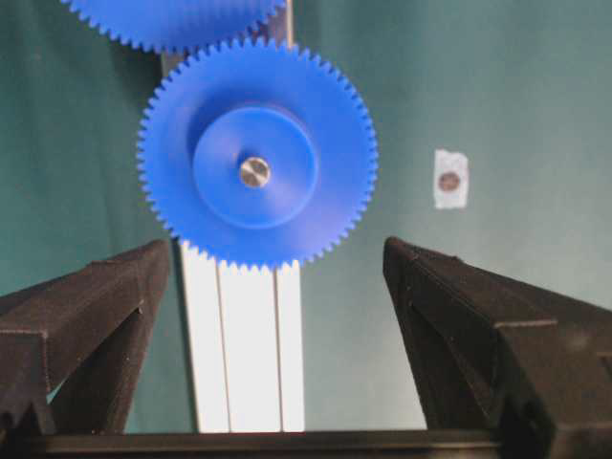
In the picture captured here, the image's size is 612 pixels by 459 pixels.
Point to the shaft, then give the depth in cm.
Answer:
[254,172], 24.5 cm

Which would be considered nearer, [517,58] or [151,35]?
[151,35]

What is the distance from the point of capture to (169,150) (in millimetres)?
254

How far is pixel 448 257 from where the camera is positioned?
5.52 inches

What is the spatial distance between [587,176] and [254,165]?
20.0 cm

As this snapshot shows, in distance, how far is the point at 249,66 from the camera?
0.239 metres

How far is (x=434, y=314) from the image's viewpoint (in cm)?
12.3

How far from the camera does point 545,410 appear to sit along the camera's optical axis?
0.272ft

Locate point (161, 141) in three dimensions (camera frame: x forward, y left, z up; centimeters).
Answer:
(25.3, 5.6, 3.5)

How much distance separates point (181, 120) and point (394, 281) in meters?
0.133

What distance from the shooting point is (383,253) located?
162 millimetres

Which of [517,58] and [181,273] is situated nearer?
[517,58]

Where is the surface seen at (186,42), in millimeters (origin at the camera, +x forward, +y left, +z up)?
(266, 47, 80)

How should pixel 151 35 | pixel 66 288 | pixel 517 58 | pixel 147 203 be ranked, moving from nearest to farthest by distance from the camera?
pixel 66 288, pixel 151 35, pixel 517 58, pixel 147 203

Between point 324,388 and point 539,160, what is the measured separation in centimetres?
18.9

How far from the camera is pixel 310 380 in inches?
15.15

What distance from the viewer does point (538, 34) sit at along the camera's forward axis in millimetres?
309

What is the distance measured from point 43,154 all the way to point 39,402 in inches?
10.52
